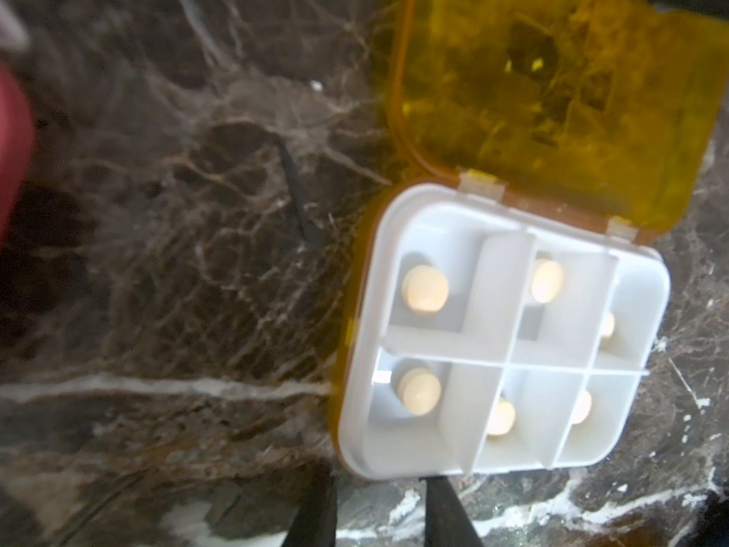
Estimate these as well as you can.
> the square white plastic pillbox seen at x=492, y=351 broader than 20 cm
No.
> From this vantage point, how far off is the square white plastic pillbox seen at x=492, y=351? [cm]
8.6 cm.
